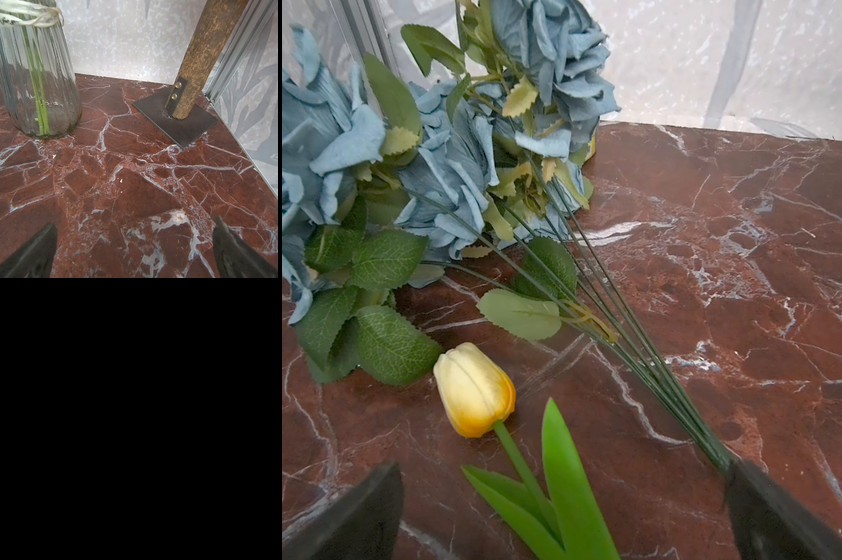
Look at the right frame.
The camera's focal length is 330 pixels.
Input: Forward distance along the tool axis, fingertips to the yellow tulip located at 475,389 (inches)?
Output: 2.2 inches
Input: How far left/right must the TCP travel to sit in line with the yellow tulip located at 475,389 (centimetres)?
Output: left 4.1 centimetres
